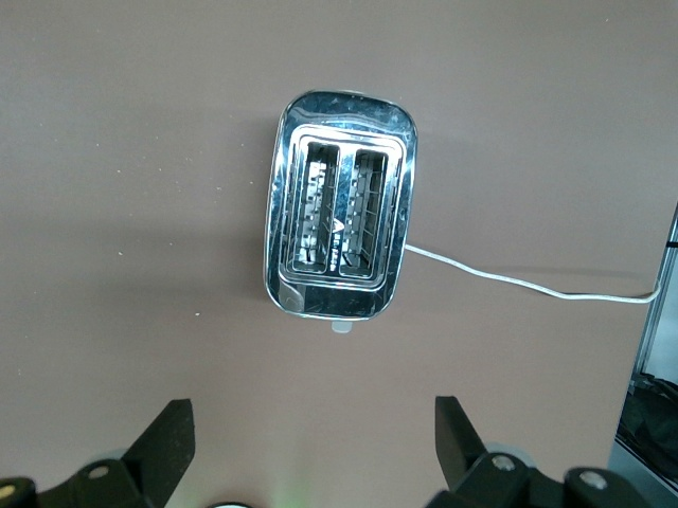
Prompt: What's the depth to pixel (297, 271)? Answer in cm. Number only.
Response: 44.7

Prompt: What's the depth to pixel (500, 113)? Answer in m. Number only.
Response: 0.613

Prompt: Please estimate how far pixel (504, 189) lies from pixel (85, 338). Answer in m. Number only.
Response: 0.682

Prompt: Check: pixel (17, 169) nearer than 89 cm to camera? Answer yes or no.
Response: yes

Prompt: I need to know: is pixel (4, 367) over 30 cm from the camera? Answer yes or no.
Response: yes

